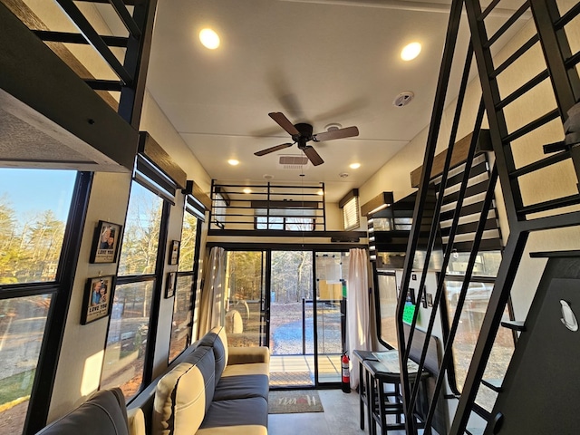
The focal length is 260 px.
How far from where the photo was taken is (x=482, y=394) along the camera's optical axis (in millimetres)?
2062

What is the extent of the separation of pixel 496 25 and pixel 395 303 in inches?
124

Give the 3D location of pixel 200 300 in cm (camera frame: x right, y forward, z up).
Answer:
(-144, 413, -134)

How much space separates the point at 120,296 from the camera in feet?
6.93

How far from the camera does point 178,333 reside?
3.38 m

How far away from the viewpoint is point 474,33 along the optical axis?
1.17 metres

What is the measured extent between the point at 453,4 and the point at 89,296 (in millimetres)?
2679

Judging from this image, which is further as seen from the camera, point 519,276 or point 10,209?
point 519,276

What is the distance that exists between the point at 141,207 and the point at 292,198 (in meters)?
3.41

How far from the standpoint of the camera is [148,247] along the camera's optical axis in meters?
2.54

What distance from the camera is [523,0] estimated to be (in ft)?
5.22

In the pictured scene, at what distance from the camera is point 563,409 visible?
77 cm

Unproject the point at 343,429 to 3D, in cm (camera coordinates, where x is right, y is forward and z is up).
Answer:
(62, 302, -249)

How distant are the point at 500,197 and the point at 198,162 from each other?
11.8 ft

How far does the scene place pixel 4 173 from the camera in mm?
1225

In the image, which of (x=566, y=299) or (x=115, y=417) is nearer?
(x=566, y=299)

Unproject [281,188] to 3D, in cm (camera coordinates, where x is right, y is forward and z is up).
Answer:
(-16, 488, 56)

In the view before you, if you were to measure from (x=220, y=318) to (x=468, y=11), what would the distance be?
4.32 metres

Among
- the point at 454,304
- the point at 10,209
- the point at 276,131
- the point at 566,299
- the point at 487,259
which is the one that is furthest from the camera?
the point at 276,131

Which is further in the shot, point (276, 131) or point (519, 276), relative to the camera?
point (276, 131)

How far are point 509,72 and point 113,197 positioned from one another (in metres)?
2.95

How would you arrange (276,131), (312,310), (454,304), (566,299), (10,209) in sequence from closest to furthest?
(566,299) < (10,209) < (454,304) < (276,131) < (312,310)

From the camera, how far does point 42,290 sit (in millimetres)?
1364
